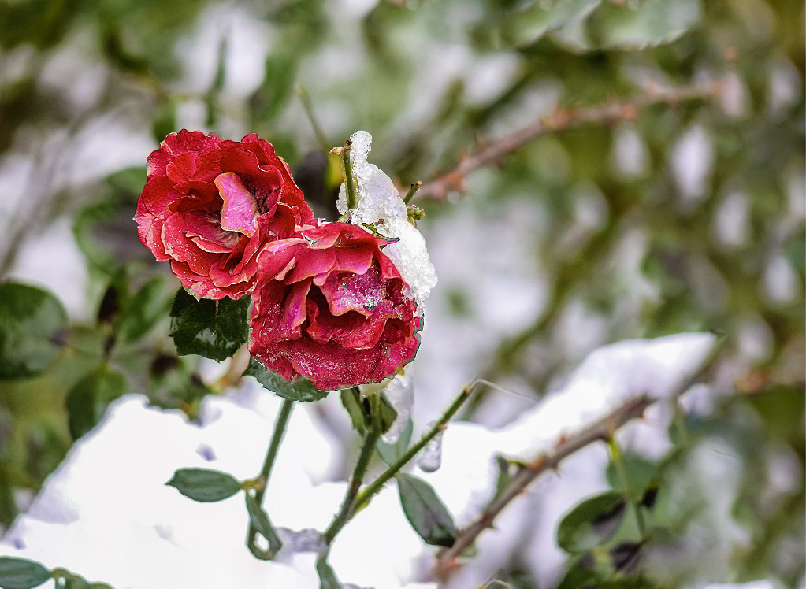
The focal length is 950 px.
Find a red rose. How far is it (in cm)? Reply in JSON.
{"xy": [216, 209], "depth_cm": 32.9}
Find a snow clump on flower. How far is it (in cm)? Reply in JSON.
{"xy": [388, 219], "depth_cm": 32.1}
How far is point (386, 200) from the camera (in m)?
0.324
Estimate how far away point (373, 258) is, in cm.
30.2
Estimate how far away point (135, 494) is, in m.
0.464
